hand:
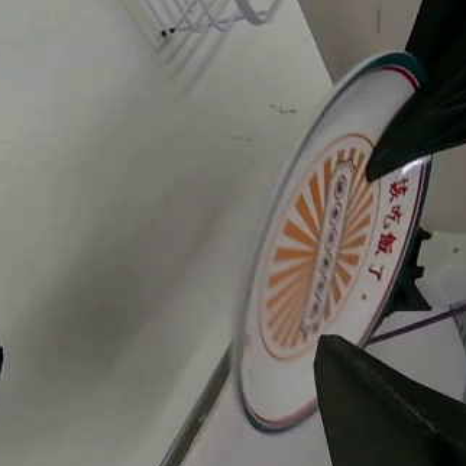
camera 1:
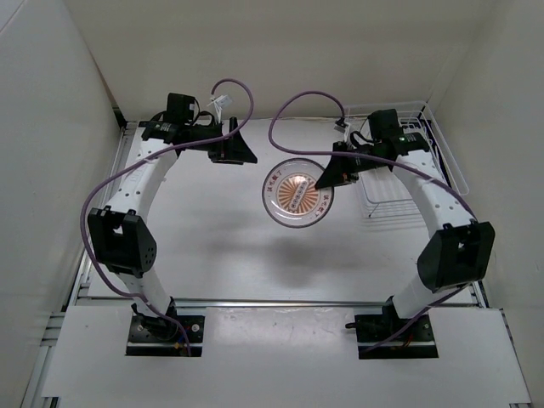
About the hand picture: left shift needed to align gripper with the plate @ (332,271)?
Nope.
